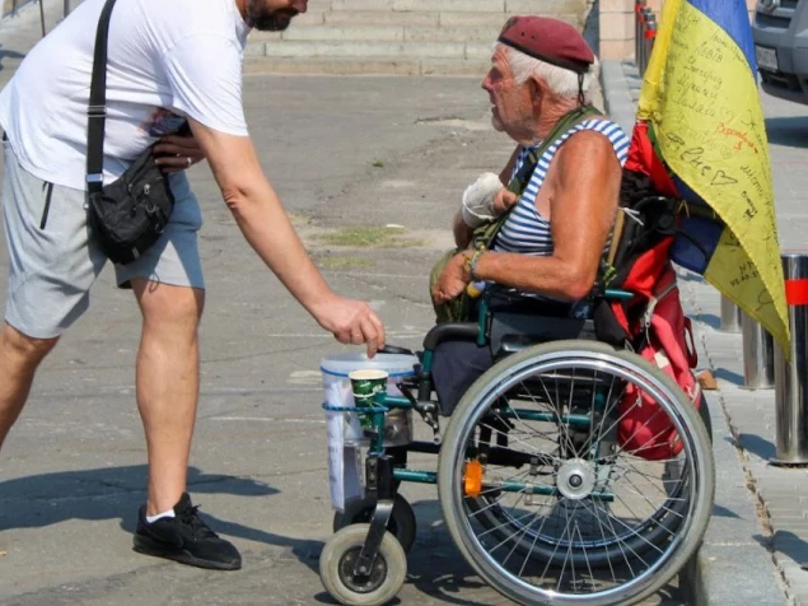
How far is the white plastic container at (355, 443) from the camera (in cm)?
456.2
